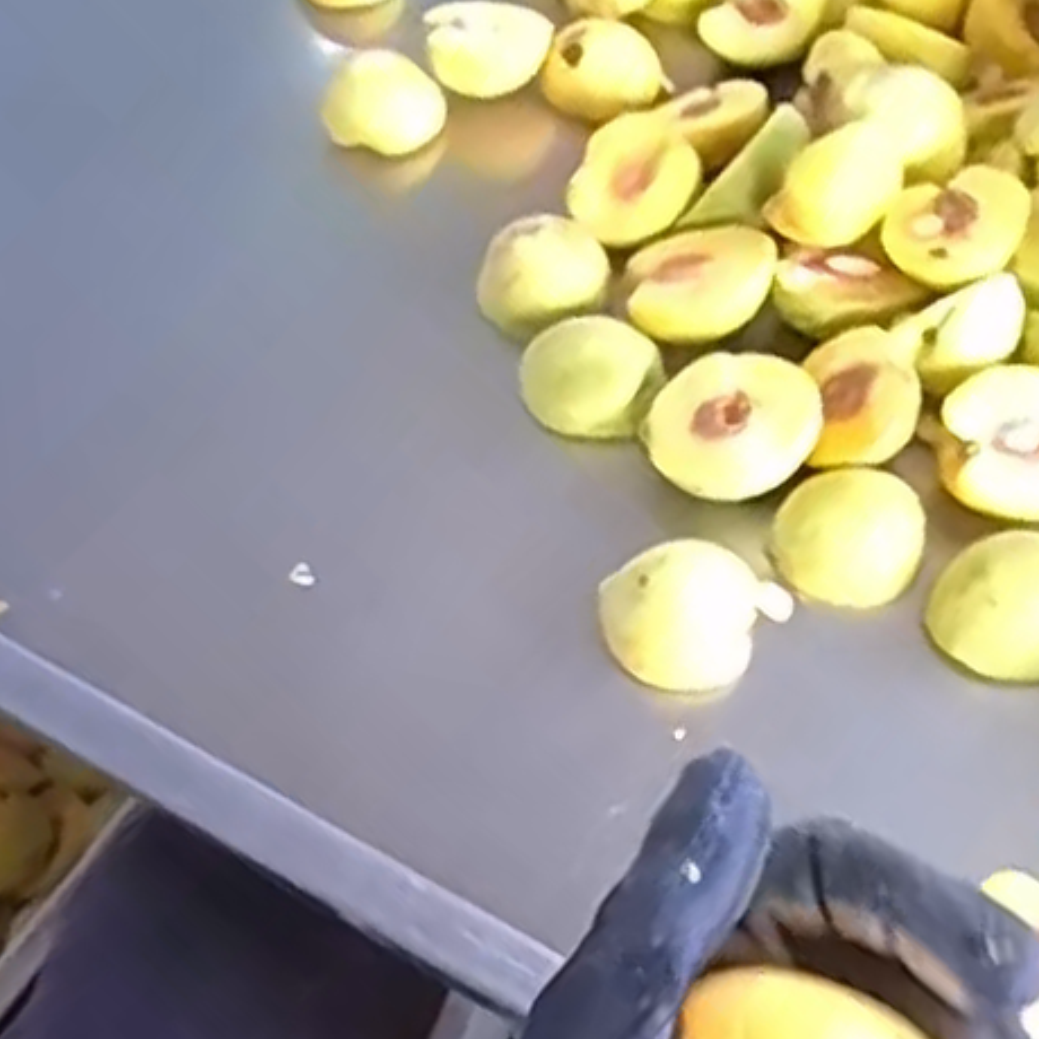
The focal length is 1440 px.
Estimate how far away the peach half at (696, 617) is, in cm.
54.9
